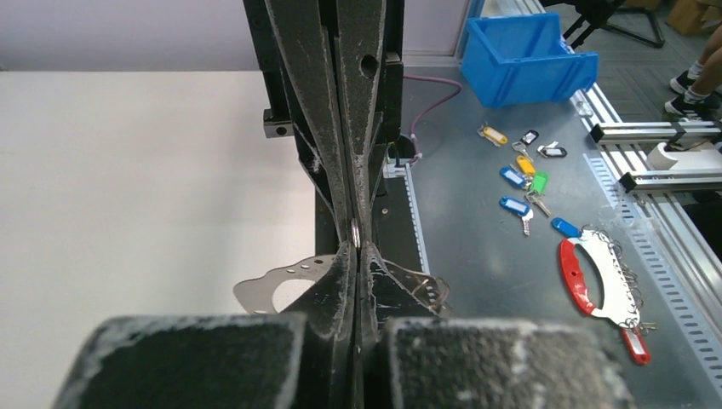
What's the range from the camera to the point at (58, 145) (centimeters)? 62.9 cm.
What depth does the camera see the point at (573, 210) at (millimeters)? 604 mm.
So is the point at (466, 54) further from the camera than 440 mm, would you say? Yes.
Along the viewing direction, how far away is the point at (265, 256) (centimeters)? 53.2 cm.
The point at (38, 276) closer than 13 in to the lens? No.
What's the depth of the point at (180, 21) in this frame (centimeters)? 73.7 cm.
